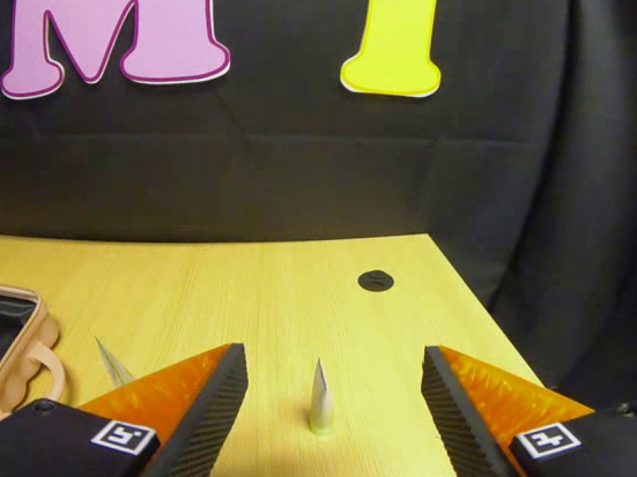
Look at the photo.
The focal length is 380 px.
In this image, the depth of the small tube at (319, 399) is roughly 0.285 m.
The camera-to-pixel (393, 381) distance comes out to 0.377 m.
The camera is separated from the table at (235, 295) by 0.518 m.
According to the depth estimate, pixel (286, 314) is 0.483 m from the camera.
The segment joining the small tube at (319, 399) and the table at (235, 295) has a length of 0.268 m.
